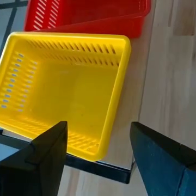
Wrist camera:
Prompt: Depth to the point at (63, 145), please. (Unit: centimetres)
Response: Its depth is about 9.0 centimeters.

Prompt: Depth to the point at (156, 60), please. (Unit: centimetres)
Response: Its depth is about 36.6 centimeters.

Prompt: Depth to the point at (32, 156), please. (Unit: centimetres)
Response: Its depth is about 6.1 centimeters.

Prompt: Depth to the point at (186, 21), please. (Unit: centimetres)
Response: Its depth is about 36.6 centimeters.

Prompt: Depth to the point at (40, 150), please. (Unit: centimetres)
Response: Its depth is about 6.6 centimeters.

Prompt: Depth to the point at (85, 155), please. (Unit: centimetres)
Response: Its depth is about 15.7 centimeters.

Prompt: Less than 40 centimeters from the camera: is that where the point at (112, 74) is? (Y/N)
Response: Y

Prompt: What's the as-the-crow-flies distance from the point at (186, 21) to the point at (63, 145)? (Unit: centimetres)
Response: Around 38.2 centimeters.

